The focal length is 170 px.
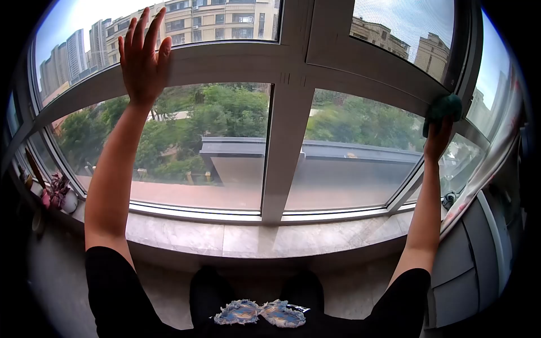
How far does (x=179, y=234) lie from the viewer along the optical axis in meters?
0.551

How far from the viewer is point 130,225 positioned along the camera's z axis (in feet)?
1.702

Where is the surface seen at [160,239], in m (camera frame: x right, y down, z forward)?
(-0.398, 0.269, 0.517)

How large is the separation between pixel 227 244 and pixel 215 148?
15.09 inches

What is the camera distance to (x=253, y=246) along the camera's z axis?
554mm

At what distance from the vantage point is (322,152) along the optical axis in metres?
0.704

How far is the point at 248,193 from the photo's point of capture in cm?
65.4

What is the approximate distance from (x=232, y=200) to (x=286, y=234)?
23.5 centimetres

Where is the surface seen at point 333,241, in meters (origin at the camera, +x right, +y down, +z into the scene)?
(0.251, 0.285, 0.580)

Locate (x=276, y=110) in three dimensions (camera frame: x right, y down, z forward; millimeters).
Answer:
(17, -103, 305)

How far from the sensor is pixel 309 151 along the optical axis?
693mm

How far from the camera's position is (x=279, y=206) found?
1.755 feet

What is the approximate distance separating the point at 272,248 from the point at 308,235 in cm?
14.3

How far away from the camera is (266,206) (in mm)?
531

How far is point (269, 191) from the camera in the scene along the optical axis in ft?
1.540
